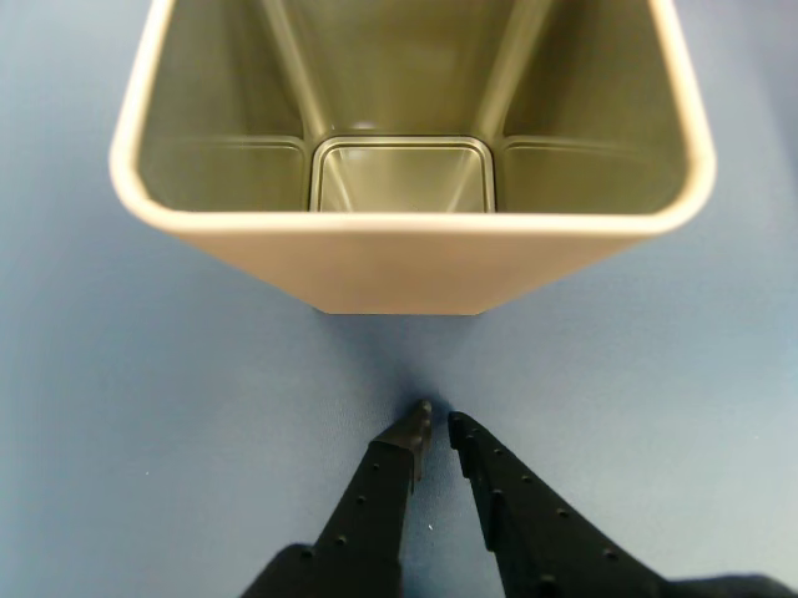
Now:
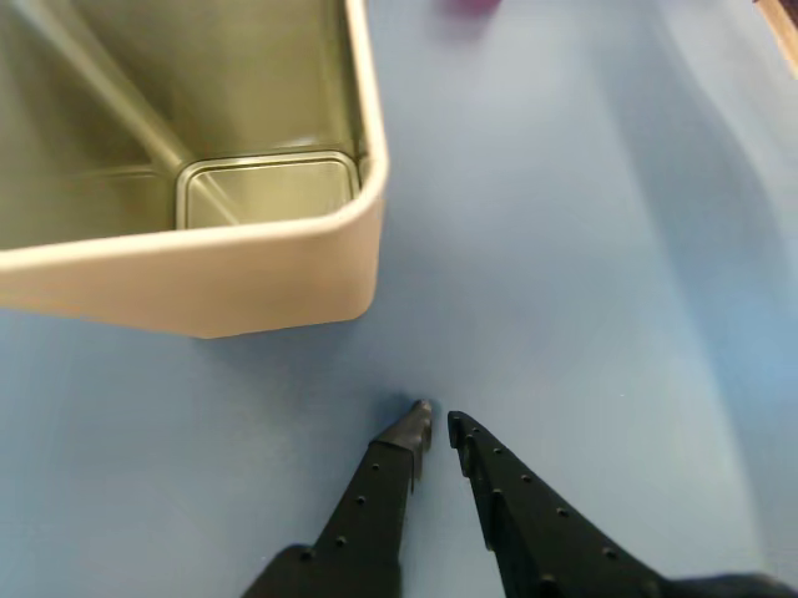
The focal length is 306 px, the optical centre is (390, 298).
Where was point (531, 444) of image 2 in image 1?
[612, 479]
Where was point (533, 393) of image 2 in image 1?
[624, 428]
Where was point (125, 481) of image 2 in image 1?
[207, 437]
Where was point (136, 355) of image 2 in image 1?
[238, 317]
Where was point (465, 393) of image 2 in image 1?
[555, 415]
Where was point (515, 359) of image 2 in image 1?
[612, 390]
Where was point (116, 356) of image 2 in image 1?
[219, 315]
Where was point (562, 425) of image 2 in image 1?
[648, 466]
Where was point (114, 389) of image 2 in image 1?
[212, 346]
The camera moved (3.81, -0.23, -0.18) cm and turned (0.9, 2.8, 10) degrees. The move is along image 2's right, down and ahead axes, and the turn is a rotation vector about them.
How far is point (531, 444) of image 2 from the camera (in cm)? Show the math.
In image 1: (612, 479)
Lens distortion: small
With the camera's turn undone = (612, 479) rotated by (-0.9, -2.8, -10) degrees = (619, 440)
Parallax in x = 619 - 531 = 88 px
Pixels from centre = 619 - 390 = 229 px
Depth = (focal length × move right - pixels from centre × move ahead) / parallax = (306 × 3.81 - 229 × (-0.18)) / 88 = (1165.86 - (-41.22)) / 88 = 1207.08 / 88 = 13.7 cm
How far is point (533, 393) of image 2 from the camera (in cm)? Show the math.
In image 1: (624, 428)
Lens distortion: small
With the camera's turn undone = (624, 428) rotated by (-0.9, -2.8, -10) degrees = (621, 389)
Parallax in x = 621 - 533 = 88 px
Pixels from centre = 621 - 390 = 231 px
Depth = (focal length × move right - pixels from centre × move ahead) / parallax = (306 × 3.81 - 231 × (-0.18)) / 88 = (1165.86 - (-41.58)) / 88 = 1207.44 / 88 = 13.7 cm
